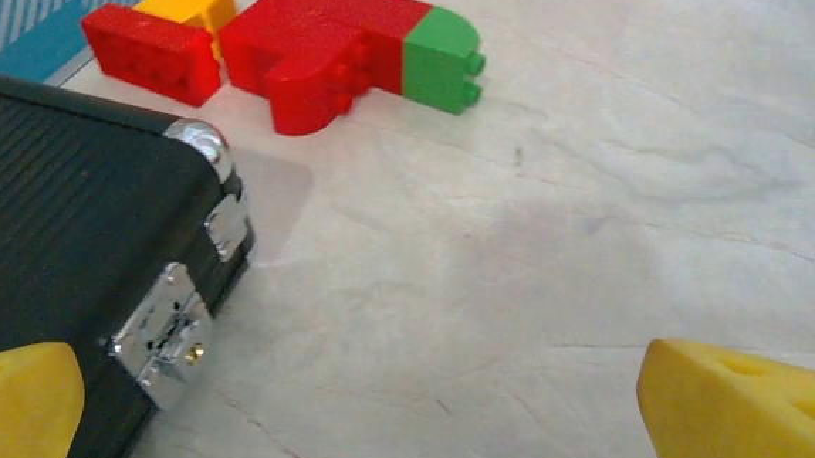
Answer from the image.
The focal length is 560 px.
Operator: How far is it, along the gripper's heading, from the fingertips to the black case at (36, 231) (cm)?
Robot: Approximately 4 centimeters
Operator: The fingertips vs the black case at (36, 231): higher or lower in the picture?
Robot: Lower
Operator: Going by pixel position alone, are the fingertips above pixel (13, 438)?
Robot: Yes
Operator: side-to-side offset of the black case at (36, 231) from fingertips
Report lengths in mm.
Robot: Left: 75 millimeters
